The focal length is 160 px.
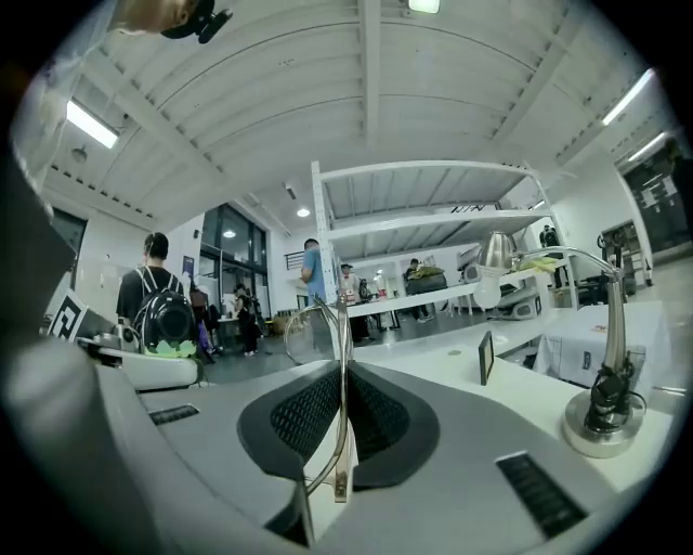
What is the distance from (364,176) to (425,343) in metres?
1.253

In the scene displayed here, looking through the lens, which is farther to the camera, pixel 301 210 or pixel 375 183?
pixel 301 210

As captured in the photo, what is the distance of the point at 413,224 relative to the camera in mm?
825

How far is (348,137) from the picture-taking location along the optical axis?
1.563 meters

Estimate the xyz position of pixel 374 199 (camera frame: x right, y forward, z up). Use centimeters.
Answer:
(22.5, 127.3, 63.0)

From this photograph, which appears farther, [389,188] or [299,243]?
[299,243]

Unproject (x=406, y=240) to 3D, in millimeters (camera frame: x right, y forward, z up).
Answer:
(440, 1152, 265)

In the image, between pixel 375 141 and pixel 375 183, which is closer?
pixel 375 183

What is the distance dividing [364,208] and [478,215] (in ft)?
2.956

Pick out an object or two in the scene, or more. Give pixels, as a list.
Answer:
- thin wire-framed glasses (343, 395)

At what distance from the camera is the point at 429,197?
4.283 ft

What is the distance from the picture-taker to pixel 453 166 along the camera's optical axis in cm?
88.9

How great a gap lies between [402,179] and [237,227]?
18.121 ft

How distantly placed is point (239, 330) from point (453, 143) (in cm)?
474.2

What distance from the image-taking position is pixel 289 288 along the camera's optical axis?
562.3 cm

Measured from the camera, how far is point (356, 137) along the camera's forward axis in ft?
5.165

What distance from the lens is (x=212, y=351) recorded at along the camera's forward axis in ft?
8.652

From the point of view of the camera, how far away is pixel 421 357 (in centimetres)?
63.6
